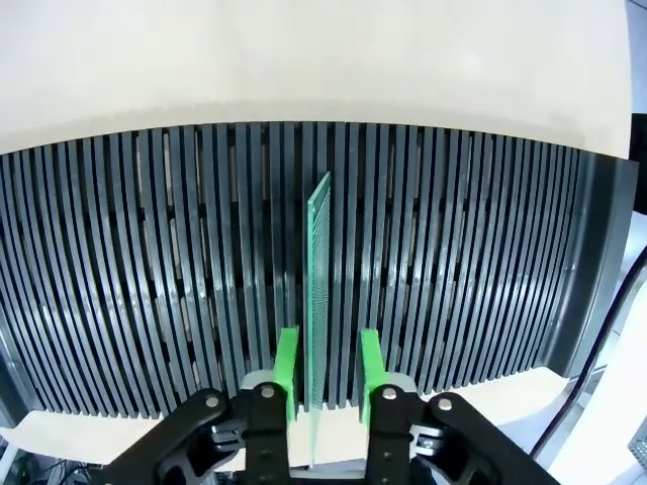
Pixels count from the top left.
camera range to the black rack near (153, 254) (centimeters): 17.2
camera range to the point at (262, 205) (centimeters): 17.5
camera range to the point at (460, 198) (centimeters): 19.3
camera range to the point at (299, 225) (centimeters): 18.5
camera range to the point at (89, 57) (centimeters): 14.8
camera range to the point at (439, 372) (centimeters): 23.6
